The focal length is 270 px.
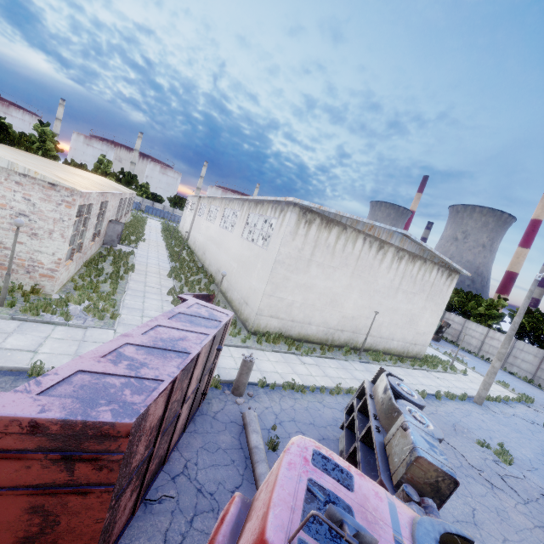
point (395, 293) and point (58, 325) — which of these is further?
point (395, 293)

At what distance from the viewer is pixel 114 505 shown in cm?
386

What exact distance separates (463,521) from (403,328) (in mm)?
14480

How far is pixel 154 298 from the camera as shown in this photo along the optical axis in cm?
1642

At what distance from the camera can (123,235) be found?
102 ft

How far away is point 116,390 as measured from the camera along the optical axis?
12.8 feet

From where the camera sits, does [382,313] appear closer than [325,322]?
No

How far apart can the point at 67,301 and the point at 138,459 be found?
10.7m

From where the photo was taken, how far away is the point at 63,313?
36.2 feet

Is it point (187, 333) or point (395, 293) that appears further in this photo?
point (395, 293)

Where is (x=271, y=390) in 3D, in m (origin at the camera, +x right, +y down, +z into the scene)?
(-0.02, 4.81, 11.04)

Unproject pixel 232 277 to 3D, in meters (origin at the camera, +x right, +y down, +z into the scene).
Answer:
(-3.04, 0.43, 20.94)

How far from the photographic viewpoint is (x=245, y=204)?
74.0ft

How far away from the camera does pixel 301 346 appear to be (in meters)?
16.5

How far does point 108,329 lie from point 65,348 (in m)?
1.92

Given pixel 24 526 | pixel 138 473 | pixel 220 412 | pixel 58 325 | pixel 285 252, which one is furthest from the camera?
pixel 285 252

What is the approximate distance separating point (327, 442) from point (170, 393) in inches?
265

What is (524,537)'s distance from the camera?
798cm

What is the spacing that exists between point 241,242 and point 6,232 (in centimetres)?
1302

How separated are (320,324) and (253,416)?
399 inches

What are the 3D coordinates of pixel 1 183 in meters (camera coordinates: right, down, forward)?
(-10.97, -3.60, 11.02)

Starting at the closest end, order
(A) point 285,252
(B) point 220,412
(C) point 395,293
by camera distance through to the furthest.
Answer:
(B) point 220,412
(A) point 285,252
(C) point 395,293

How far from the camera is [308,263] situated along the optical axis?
16.3 m
